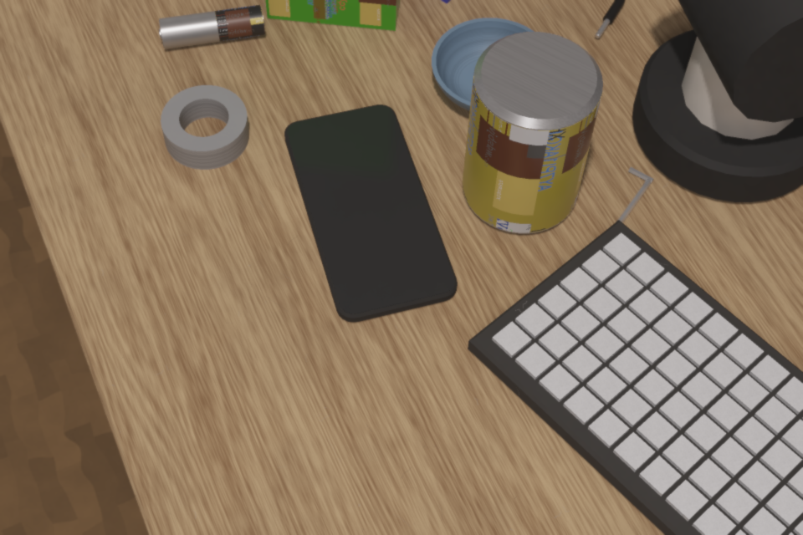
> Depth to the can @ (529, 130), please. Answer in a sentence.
The camera is separated from the can @ (529, 130) by 0.691 m.
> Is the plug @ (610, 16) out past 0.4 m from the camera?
yes
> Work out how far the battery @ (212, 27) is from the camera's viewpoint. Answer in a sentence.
The estimated depth of the battery @ (212, 27) from the camera is 0.845 m.
